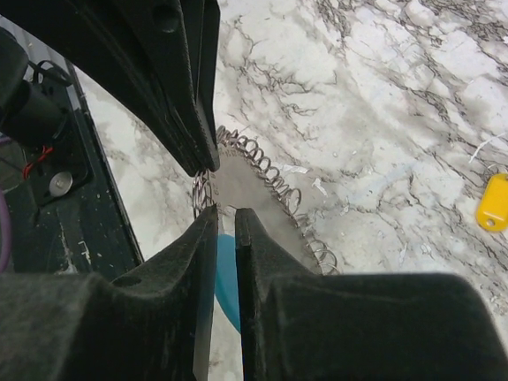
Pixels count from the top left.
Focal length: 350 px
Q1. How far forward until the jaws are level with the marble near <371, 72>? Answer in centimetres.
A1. 21.1

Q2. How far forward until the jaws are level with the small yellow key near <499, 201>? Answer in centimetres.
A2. 6.5

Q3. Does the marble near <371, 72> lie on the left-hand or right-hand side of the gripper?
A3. right

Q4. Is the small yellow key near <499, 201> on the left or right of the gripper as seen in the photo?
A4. right

